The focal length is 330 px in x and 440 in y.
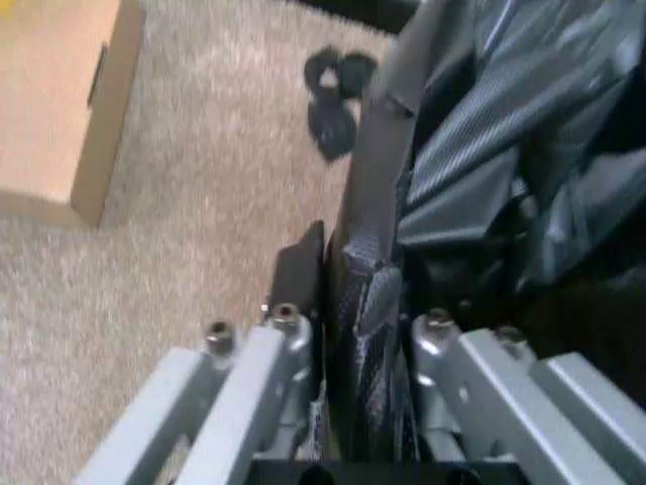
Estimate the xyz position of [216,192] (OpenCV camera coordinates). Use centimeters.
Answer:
(-11.0, -4.2, 34.2)

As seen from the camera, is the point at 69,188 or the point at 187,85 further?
the point at 187,85

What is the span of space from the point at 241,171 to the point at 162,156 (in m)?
0.08

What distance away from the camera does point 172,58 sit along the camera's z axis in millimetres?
367

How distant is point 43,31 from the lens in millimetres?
272

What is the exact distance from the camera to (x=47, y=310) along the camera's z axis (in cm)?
28.4

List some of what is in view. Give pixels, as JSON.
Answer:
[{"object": "garbage bag", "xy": [485, 152]}]

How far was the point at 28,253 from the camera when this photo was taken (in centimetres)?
28.4

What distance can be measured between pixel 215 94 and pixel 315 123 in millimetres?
117

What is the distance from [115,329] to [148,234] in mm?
72

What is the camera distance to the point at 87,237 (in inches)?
11.88

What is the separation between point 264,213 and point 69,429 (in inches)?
8.75

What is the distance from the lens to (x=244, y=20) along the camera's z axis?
0.41 meters

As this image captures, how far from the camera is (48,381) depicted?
275 millimetres

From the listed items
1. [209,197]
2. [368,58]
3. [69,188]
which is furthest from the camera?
[368,58]

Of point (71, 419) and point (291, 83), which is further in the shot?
point (291, 83)

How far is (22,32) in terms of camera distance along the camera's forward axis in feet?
0.87

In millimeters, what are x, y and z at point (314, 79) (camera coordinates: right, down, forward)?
(-8, -152, 397)
